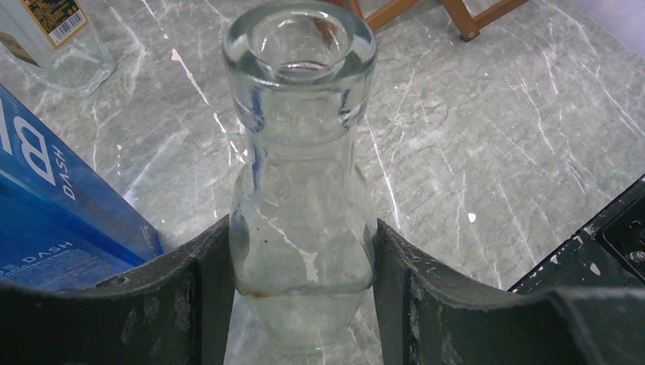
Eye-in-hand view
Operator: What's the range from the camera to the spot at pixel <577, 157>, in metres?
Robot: It's about 0.389 m away.
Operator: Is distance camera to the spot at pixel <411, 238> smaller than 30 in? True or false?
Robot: True.
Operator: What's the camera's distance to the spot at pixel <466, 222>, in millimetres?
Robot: Roughly 335 mm.
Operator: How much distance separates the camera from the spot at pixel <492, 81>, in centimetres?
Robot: Somewhere near 43.2 cm.
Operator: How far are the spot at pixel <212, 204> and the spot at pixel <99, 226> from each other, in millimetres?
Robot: About 148 mm.
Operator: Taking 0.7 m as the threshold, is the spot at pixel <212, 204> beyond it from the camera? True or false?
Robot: False.
